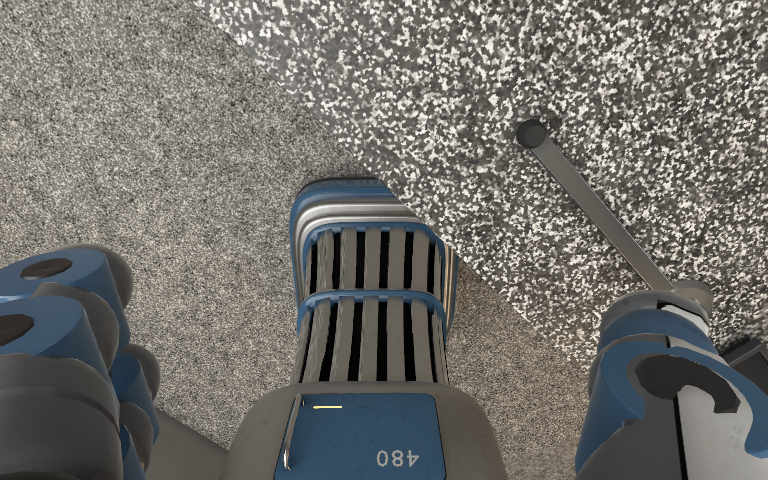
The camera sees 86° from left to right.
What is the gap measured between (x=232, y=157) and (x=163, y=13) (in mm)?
380

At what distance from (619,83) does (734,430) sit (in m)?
0.375

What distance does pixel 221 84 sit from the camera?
1.091 metres

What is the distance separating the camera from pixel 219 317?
1.396m

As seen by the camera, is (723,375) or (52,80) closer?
(723,375)

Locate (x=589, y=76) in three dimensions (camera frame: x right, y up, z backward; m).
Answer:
(0.180, 0.143, -0.359)

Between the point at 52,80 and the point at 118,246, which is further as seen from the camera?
the point at 118,246

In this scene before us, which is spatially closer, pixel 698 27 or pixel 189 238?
pixel 698 27

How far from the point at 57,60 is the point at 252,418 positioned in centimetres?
111.7

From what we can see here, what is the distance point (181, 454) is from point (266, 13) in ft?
5.455

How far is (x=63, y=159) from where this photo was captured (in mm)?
1174

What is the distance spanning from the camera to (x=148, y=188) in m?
1.209

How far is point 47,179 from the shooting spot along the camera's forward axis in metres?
1.198

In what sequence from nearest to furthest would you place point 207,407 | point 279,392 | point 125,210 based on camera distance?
point 279,392, point 125,210, point 207,407

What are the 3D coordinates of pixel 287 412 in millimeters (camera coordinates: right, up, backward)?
(-121, -217, -514)

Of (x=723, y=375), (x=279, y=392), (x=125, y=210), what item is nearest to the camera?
(x=723, y=375)

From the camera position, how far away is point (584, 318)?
1.518 ft

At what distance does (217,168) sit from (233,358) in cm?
69.5

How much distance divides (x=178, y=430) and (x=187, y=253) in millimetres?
755

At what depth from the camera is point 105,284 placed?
89 millimetres

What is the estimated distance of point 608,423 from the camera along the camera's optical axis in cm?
7.2

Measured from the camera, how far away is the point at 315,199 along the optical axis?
1078 millimetres

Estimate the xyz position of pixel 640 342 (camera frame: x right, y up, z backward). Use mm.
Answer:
(52, -21, -82)
